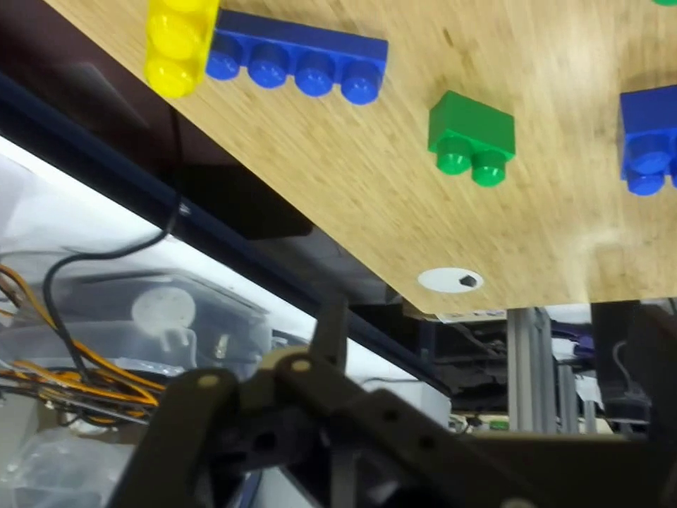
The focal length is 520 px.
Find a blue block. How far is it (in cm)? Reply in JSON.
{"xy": [671, 115], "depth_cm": 37.3}
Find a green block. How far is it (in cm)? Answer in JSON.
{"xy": [471, 129], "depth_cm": 39.9}
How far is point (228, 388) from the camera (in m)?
0.10
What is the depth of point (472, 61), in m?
0.37
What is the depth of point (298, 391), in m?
0.11
